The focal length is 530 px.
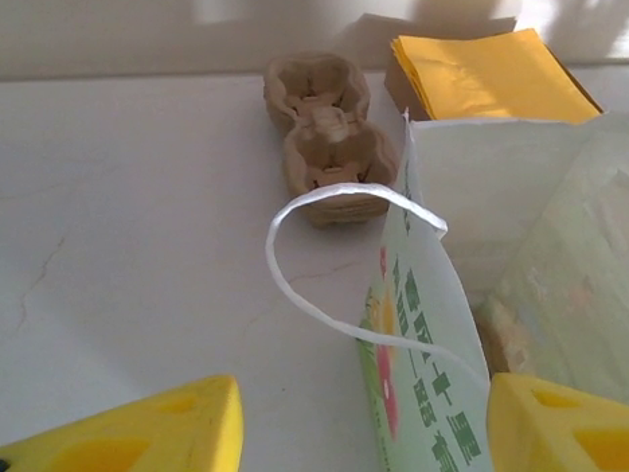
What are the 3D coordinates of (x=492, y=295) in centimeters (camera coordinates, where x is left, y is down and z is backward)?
(-14.6, 4.8, -42.7)

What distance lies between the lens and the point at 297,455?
0.406m

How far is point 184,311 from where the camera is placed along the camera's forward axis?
1.531 ft

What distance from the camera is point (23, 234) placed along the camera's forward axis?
0.499 meters

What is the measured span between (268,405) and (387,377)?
13.1 cm

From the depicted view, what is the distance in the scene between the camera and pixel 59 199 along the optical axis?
0.524 meters

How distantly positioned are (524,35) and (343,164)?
32.3 cm

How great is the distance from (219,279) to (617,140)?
34.2cm

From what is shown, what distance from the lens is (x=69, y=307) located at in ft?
1.514

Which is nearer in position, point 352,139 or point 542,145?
point 542,145

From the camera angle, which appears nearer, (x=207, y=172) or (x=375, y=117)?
(x=207, y=172)

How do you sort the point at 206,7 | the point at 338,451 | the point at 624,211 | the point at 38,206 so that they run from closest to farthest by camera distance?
the point at 624,211, the point at 338,451, the point at 38,206, the point at 206,7

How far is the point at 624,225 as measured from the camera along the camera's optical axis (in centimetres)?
26.3

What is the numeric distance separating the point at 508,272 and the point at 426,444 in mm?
186

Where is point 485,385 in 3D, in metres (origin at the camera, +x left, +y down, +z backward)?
(-0.059, 0.051, -0.180)

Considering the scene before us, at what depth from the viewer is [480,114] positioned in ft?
1.844

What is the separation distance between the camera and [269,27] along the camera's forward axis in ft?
2.079

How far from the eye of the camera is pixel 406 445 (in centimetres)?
29.9

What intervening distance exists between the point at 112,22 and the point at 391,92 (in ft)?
1.093

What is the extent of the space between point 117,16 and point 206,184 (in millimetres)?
228

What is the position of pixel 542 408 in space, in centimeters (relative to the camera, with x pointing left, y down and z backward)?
(-3.3, 2.5, -7.5)

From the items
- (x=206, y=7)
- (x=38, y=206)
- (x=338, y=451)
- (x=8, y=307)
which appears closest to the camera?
(x=338, y=451)
